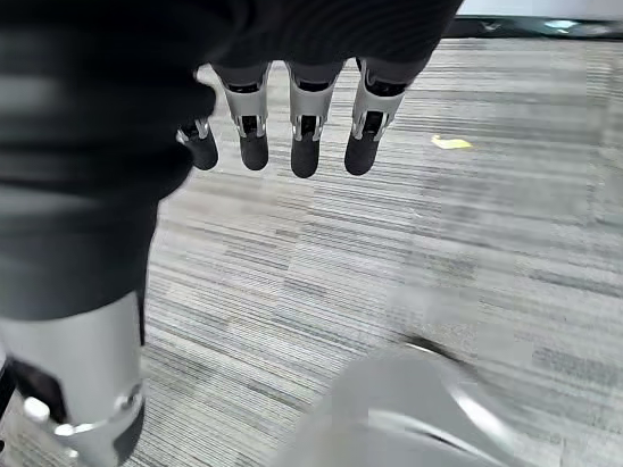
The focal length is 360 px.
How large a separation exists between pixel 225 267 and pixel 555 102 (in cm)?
64.0

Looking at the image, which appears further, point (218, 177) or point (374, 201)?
point (218, 177)

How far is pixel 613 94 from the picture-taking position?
2.025ft

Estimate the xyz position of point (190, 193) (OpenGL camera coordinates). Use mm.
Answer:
(-278, 92, -804)

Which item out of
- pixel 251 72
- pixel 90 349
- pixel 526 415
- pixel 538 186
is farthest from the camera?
pixel 538 186

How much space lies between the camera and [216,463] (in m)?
0.576

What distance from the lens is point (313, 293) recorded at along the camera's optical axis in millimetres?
637

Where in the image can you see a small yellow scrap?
(453, 142)

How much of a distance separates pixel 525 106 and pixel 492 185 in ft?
0.504

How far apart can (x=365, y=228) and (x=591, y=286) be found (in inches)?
12.84

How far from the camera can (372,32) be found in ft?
0.255

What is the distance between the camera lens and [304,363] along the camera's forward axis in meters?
0.598

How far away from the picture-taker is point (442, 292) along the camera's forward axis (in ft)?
1.909

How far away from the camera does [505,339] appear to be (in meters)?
0.539

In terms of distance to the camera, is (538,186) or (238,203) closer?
(538,186)

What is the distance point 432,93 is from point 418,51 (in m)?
0.684

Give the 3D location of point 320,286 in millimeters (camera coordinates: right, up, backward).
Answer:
(14, -95, -638)

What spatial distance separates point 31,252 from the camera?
0.048 meters
